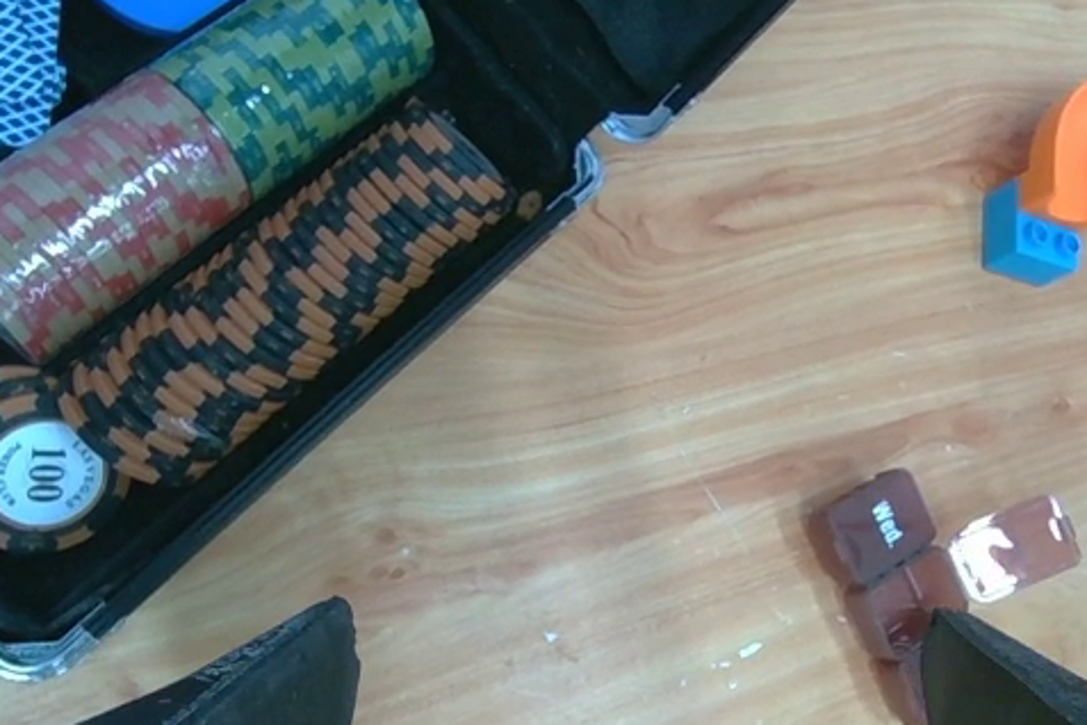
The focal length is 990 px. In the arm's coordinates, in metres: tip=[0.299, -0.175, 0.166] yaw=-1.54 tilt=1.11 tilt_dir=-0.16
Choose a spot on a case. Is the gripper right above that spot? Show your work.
Case: pixel (586, 42)
Spot straight below the gripper: (442, 660)
Offset right in the picture ≈ 0.021 m
Offset up in the picture ≈ 0.176 m
Picture right, in the arm's axes = (cos(yaw), sin(yaw)) = (cos(-1.54), sin(-1.54)) = (0.031, -1.000)
Picture up, in the arm's axes = (-sin(yaw), cos(yaw)) = (1.000, 0.031)
Move = offset right · picture right + offset up · picture up = 0.021 · (0.031, -1.000) + 0.176 · (1.000, 0.031) = (0.177, -0.016) m
Goal = tip + move = (0.299, -0.175) + (0.177, -0.016) = (0.476, -0.191) m
Length of the move = √(0.177² + (-0.016)²) = 0.178 m
Lined up (within 0.02 m)? 0.178 ≥ 0.02, so no
